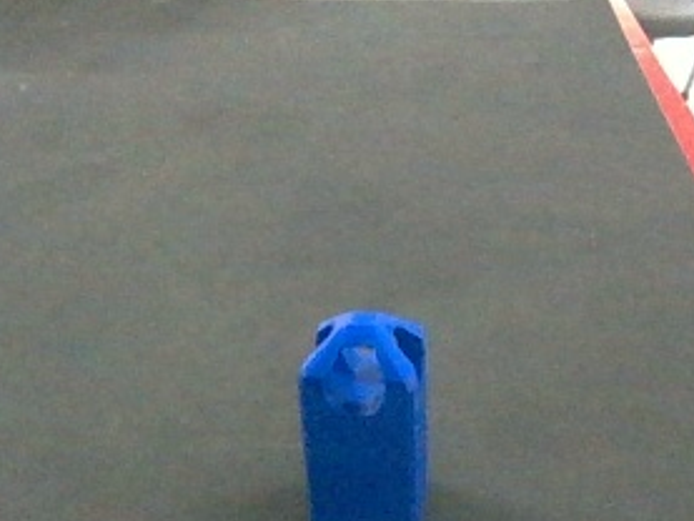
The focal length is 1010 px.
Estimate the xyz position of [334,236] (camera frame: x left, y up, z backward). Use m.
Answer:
(0.008, 0.016, -0.728)

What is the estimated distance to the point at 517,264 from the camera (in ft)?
2.215

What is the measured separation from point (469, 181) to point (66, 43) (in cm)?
62.8

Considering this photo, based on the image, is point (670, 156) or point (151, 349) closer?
point (151, 349)

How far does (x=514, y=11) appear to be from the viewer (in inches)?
53.40

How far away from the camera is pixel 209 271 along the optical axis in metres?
0.679

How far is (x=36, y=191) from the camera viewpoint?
82.0 cm

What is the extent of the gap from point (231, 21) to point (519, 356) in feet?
2.930

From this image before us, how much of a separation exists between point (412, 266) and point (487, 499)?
0.857 feet

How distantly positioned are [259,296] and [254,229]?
4.38 inches

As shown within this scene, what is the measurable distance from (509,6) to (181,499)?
3.563 ft

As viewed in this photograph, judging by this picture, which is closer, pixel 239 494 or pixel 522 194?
pixel 239 494

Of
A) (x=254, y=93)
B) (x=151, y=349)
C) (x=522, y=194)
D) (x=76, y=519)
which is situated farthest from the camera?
(x=254, y=93)

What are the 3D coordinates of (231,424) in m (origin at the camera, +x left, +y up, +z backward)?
(0.057, -0.083, -0.504)

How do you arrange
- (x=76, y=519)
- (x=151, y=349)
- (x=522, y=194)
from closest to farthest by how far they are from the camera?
1. (x=76, y=519)
2. (x=151, y=349)
3. (x=522, y=194)

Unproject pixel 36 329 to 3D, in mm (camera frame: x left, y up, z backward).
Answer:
(183, -42, -609)

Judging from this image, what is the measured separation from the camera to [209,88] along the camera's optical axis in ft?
3.482

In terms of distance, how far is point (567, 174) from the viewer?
830 mm

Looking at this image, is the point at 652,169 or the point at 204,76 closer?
the point at 652,169

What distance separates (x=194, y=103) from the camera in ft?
3.345

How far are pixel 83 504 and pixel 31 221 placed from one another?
363 mm

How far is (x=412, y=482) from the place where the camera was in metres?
0.395

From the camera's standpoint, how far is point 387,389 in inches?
14.94
